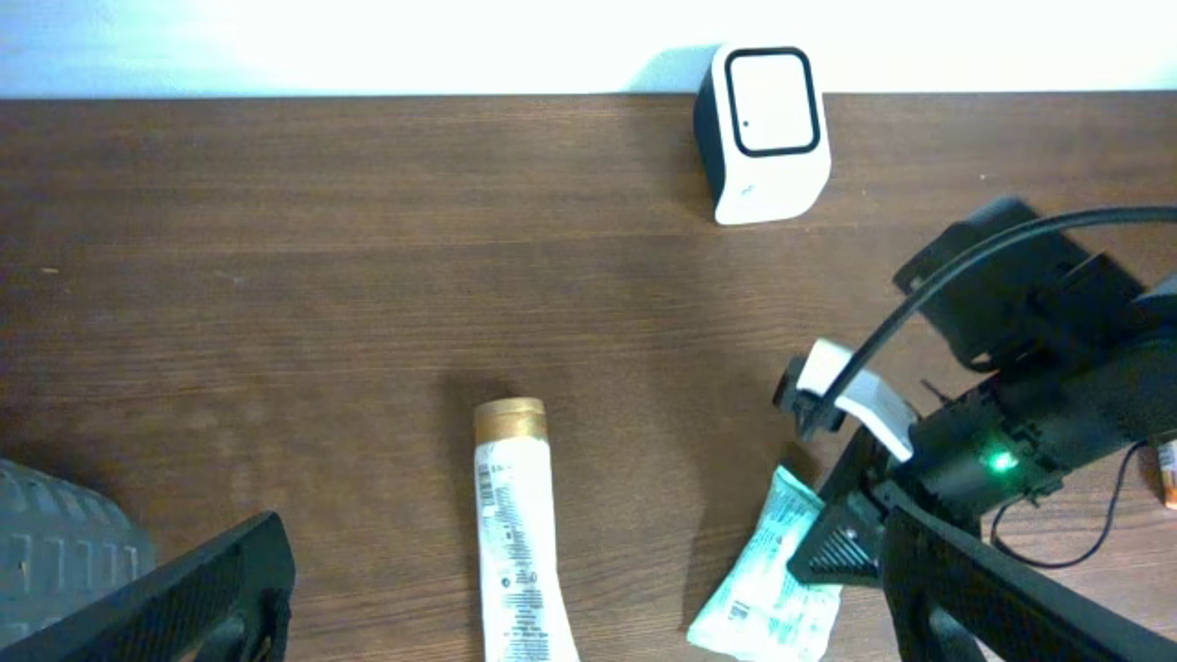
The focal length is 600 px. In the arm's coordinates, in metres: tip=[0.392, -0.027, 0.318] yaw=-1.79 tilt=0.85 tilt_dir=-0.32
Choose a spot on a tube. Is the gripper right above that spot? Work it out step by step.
Tube: at (525, 616)
Spot straight below the gripper: (534, 564)
Offset right in the image ≈ -0.005 m
Offset up in the image ≈ -0.029 m
Image right, in the arm's axes = (cos(yaw), sin(yaw)) = (cos(-1.79), sin(-1.79)) = (-0.217, -0.976)
Image up, in the arm's axes = (-sin(yaw), cos(yaw)) = (0.976, -0.217)
Move = offset right × image right + offset up × image up = -0.005 × (-0.217, -0.976) + (-0.029) × (0.976, -0.217) = (-0.027, 0.011) m
Goal = tip + move = (0.392, -0.027) + (-0.027, 0.011) = (0.365, -0.016) m
Distance to move = √((-0.027)² + 0.011²) = 0.029 m
Lined up (within 0.02 m)? 0.029 ≥ 0.02, so no
